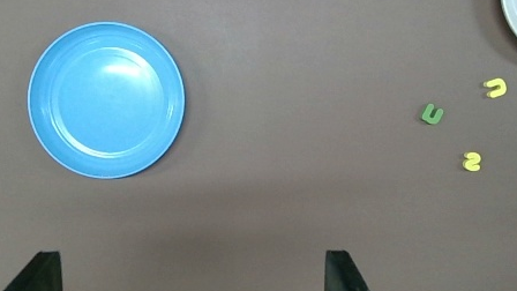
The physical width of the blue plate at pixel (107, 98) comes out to 19 cm.
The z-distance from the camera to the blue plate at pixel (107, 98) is 58 cm.
